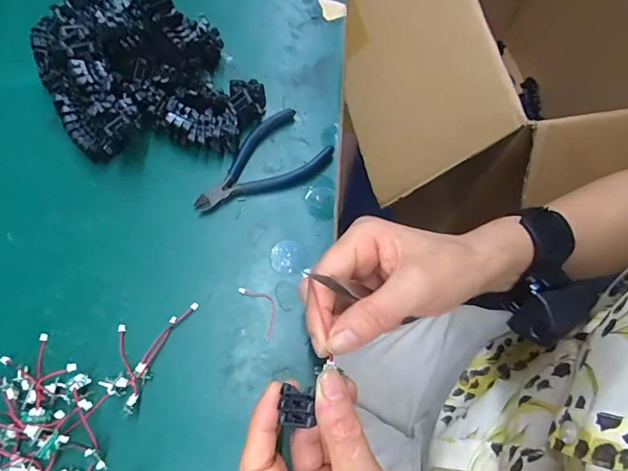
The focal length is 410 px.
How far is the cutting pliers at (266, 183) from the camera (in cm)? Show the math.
Edges: (295, 112), (196, 212)
Real size across the view ~ 11.5 cm
Apparent size = sqrt((295 - 196)**2 + (212 - 112)**2) = 141 px
Depth = focal length * real size / apparent size = 410 * 11.5 / 141 = 33.4 cm
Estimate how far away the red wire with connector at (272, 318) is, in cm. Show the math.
Edges: (238, 287), (270, 338)
Real size across the view ~ 4.4 cm
Apparent size = sqrt((270 - 238)**2 + (338 - 287)**2) = 60 px
Depth = focal length * real size / apparent size = 410 * 4.4 / 60 = 30.1 cm
